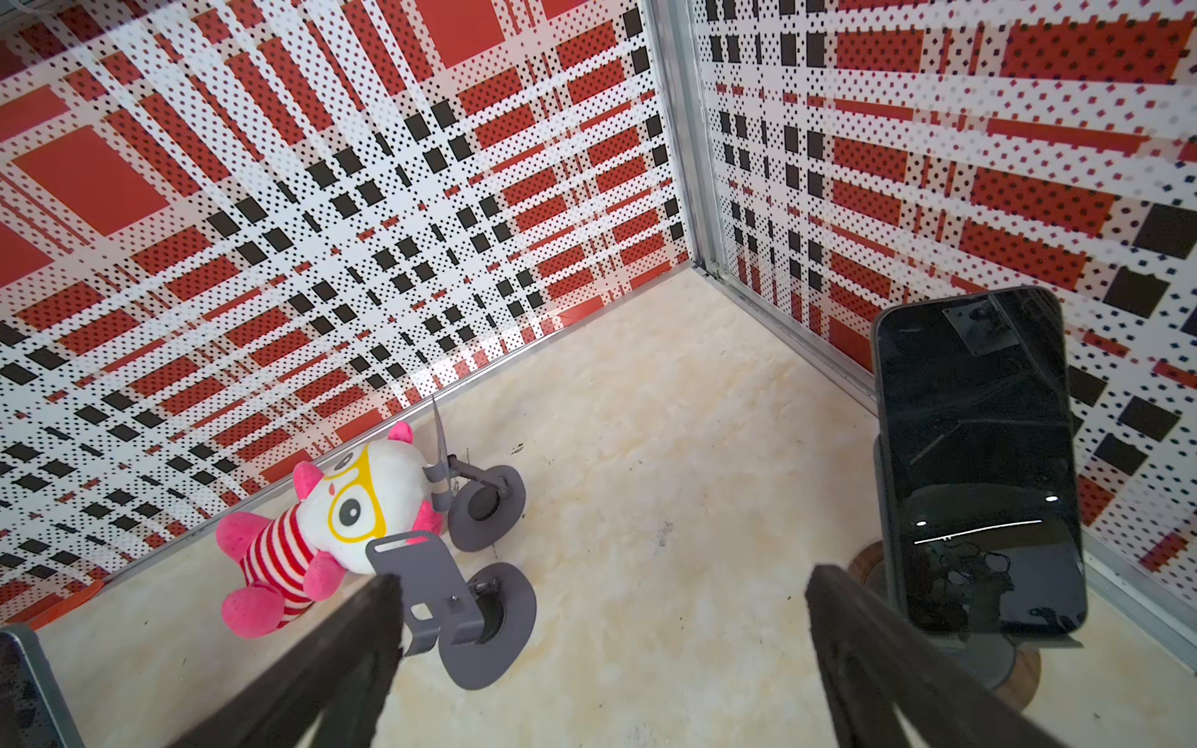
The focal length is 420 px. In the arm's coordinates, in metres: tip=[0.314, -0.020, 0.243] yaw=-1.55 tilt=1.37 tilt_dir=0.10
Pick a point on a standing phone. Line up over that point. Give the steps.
Standing phone: pixel (977, 466)
Spot straight below the gripper: below the picture
Error right in the picture ~ 0.142 m
Error up in the picture ~ 0.076 m
Picture right, in the arm's axes = (cos(yaw), sin(yaw)) = (cos(-1.55), sin(-1.55)) = (0.021, -1.000)
Picture up, in the arm's axes = (-sin(yaw), cos(yaw)) = (1.000, 0.021)
Move = error right * picture right + error up * picture up = 0.142 * (0.021, -1.000) + 0.076 * (1.000, 0.021) = (0.079, -0.140) m
Target = tip + move = (0.314, -0.020) + (0.079, -0.140) = (0.393, -0.160) m
Length of the move = sqrt(0.079**2 + (-0.140)**2) = 0.161 m
Lined up already (within 0.02 m)? 0.161 >= 0.02, so no
